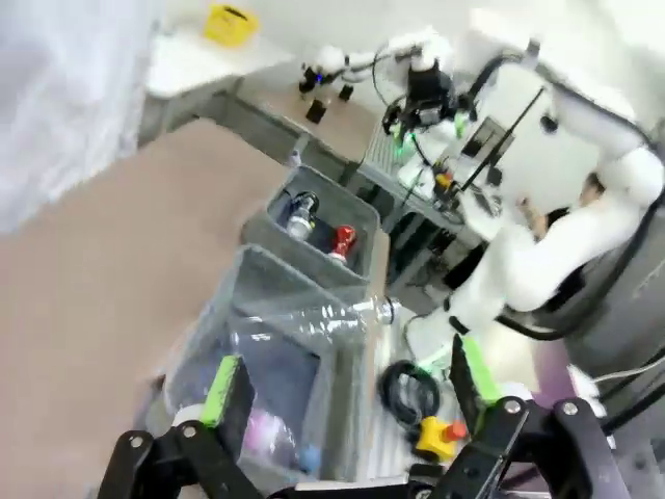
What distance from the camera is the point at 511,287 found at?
706 mm

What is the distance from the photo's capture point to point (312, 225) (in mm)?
774

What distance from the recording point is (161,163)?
68.4 centimetres

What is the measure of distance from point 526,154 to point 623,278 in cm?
135.8

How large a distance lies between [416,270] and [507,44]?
157.2cm

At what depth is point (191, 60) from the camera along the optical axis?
1.211m

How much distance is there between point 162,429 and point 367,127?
223.9cm

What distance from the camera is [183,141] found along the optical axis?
0.783 metres

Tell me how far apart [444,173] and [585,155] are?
1.637m

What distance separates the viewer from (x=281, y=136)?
3.114 metres

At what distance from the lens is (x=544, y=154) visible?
9.044ft

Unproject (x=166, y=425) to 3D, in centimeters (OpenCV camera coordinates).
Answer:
(-14.2, 14.6, 27.8)

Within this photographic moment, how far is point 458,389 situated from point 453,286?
2.750 metres

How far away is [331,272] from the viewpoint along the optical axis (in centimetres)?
61.7

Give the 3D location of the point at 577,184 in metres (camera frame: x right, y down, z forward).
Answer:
(2.185, -0.632, 2.843)

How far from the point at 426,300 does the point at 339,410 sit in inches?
89.41

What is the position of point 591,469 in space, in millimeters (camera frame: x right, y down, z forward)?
(61, 50, 63)

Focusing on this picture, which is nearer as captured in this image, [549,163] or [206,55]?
[206,55]

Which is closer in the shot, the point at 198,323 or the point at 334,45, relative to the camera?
the point at 198,323

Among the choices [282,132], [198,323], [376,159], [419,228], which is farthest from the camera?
[282,132]

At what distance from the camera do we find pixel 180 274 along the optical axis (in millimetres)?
529

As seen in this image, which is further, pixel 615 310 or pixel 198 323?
pixel 615 310

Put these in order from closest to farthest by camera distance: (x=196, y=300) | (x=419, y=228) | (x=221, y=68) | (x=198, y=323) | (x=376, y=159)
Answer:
(x=198, y=323) → (x=196, y=300) → (x=221, y=68) → (x=376, y=159) → (x=419, y=228)
